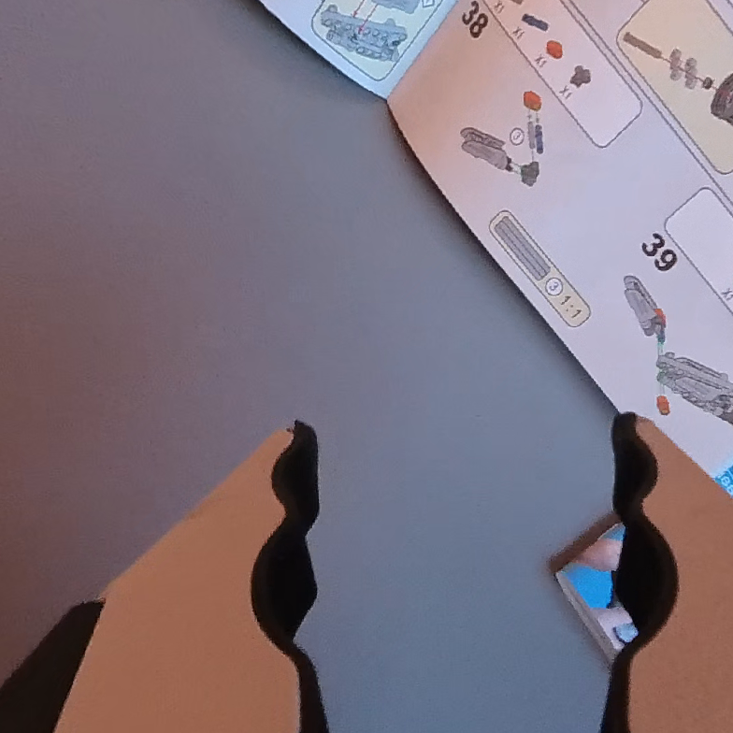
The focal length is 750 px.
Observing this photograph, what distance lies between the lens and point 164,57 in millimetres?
266

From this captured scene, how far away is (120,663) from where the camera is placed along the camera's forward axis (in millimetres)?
83

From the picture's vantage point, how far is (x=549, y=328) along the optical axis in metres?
0.274

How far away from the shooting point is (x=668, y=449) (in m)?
0.115

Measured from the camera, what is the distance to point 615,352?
0.258 metres

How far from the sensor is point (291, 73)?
286 mm

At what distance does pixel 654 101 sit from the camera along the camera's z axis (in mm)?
243

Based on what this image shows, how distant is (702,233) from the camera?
0.242 meters

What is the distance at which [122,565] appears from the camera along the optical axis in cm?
17.6
